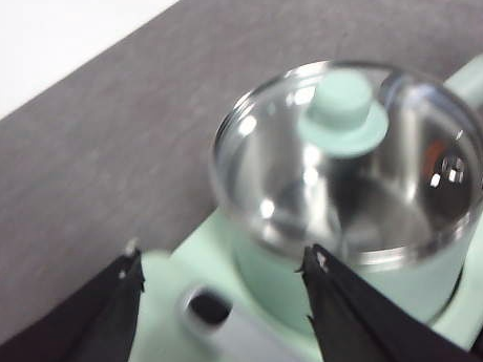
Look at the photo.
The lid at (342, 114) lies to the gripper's right.
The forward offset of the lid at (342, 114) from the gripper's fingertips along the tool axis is 14 cm.
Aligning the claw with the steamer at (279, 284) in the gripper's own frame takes 3 cm right and 9 cm down.
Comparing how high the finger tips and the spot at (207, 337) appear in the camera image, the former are higher.
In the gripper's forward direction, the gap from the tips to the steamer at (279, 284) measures 12 cm.
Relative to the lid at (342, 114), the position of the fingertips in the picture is lower.
